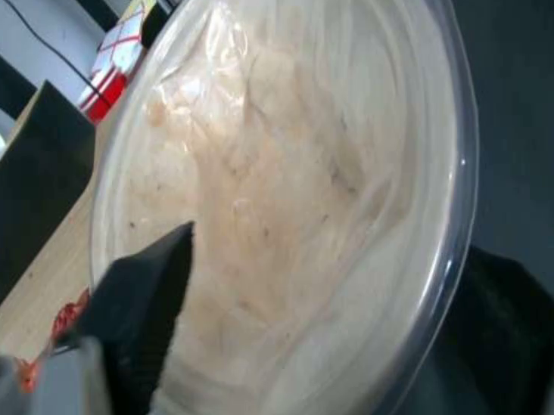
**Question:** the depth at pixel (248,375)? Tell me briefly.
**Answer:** Along the camera's viewing axis, pixel (248,375) is 10.0 centimetres out.

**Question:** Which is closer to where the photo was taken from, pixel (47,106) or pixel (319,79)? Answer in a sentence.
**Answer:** Weighing pixel (47,106) against pixel (319,79) for camera distance, the nearer is pixel (319,79).

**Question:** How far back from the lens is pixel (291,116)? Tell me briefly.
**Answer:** The camera's distance to pixel (291,116) comes out to 19.3 centimetres.

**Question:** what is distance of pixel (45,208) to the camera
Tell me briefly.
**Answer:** Pixel (45,208) lies at roughly 42.4 centimetres from the camera.

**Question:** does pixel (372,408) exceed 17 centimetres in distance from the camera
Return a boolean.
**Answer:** false

